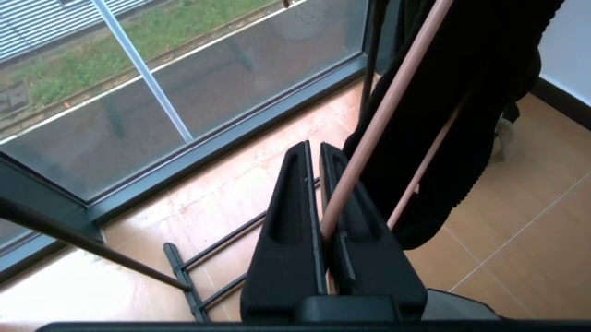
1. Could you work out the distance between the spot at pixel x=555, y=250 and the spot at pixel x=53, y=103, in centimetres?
173.8 centimetres
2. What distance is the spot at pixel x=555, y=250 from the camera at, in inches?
42.7 inches
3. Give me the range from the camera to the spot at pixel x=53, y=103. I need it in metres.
0.878 metres
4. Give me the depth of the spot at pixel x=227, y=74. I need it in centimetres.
119.3 centimetres
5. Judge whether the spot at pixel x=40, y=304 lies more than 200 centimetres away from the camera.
No
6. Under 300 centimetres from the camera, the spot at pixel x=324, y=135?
Yes
